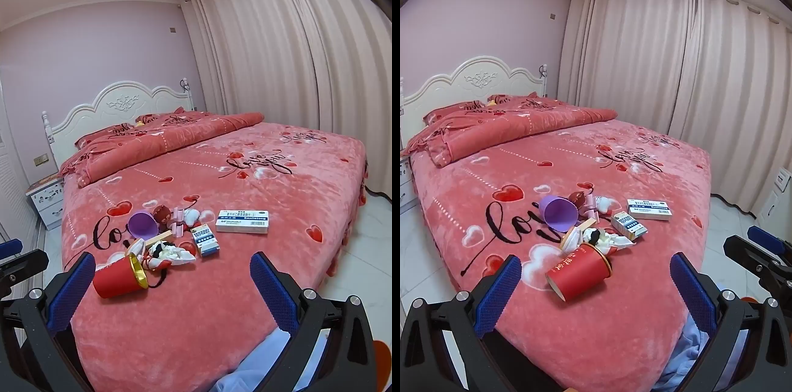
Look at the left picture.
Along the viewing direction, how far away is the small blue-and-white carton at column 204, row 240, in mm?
That's 344 mm.
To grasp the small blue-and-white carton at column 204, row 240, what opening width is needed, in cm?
Around 3.8 cm across.
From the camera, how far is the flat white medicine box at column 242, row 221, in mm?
The flat white medicine box at column 242, row 221 sits about 371 mm away.
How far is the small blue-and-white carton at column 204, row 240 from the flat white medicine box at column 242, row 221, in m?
Best guess: 0.096 m.
